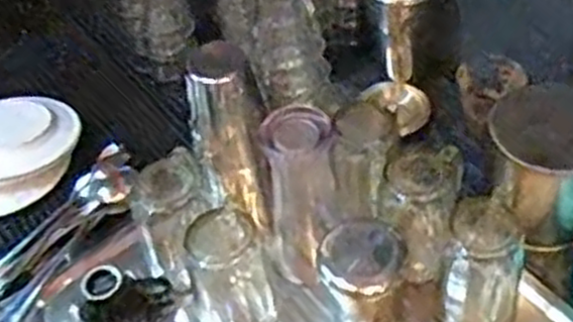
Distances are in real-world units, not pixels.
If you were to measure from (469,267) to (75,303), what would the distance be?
14.49 inches

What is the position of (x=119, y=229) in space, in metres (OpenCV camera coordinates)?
(-0.167, 0.068, 0.797)

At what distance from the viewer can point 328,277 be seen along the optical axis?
67.0 centimetres

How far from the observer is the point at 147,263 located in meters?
0.793

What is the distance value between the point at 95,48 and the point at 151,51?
7.0 centimetres

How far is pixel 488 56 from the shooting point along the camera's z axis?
2.697 feet

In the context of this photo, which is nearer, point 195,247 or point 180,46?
point 195,247

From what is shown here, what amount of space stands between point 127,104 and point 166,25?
135 millimetres

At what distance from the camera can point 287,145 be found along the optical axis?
0.636 meters

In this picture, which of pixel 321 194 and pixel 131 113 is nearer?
pixel 321 194

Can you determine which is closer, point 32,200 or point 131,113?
point 32,200

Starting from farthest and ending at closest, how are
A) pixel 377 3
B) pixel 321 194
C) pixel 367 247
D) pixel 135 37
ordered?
pixel 135 37 > pixel 377 3 > pixel 321 194 > pixel 367 247

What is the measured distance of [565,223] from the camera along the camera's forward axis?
28.40 inches

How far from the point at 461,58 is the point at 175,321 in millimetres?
409

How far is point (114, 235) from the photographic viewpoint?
2.608 feet

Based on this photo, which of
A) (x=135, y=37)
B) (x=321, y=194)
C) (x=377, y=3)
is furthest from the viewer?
(x=135, y=37)

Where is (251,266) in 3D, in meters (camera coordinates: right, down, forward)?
(-0.030, 0.095, 0.708)

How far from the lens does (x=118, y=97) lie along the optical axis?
0.998 metres

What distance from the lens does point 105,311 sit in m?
0.734

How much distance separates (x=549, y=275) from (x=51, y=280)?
48.3cm

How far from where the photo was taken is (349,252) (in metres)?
0.667

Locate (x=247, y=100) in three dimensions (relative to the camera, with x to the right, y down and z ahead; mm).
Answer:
(-35, -57, 712)

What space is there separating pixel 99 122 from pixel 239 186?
33.9cm
